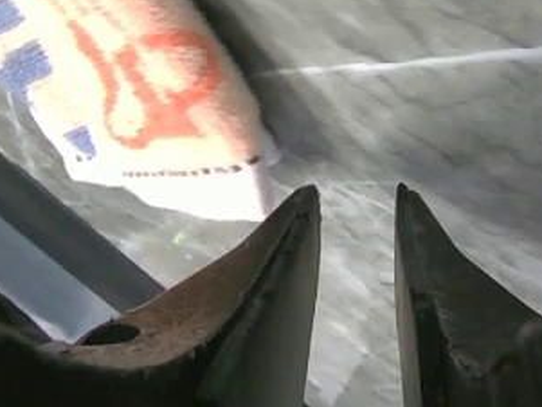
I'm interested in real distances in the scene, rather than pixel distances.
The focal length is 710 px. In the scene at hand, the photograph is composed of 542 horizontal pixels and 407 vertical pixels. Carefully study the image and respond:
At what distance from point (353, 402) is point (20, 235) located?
0.833 ft

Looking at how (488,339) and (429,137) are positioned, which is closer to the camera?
(488,339)

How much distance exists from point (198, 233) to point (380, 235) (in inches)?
4.10

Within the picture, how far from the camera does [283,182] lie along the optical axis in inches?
7.74

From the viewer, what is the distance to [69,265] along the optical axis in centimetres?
46.1

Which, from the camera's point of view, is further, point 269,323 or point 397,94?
point 397,94

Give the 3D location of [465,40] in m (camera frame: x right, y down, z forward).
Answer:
(0.032, -0.027, 0.112)

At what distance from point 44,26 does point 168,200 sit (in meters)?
0.05

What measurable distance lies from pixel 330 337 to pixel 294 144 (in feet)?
0.40

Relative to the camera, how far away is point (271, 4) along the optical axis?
0.14 m

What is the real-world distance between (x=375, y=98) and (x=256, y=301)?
59mm

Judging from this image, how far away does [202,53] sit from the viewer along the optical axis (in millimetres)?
150

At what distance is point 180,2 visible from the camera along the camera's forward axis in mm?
147

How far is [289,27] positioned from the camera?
140 mm

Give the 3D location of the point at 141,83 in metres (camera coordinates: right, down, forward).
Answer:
(-0.028, -0.026, 0.156)

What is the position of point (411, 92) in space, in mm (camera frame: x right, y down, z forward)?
(27, -21, 132)

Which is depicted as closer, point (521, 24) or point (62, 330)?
point (521, 24)

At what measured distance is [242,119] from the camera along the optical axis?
157mm

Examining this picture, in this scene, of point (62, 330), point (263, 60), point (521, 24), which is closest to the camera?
point (521, 24)

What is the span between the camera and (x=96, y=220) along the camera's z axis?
353 mm

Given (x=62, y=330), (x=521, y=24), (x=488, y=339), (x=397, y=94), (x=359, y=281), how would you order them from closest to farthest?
1. (x=488, y=339)
2. (x=521, y=24)
3. (x=397, y=94)
4. (x=359, y=281)
5. (x=62, y=330)

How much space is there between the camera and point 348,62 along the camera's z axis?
13.6cm

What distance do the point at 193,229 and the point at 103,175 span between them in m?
0.07
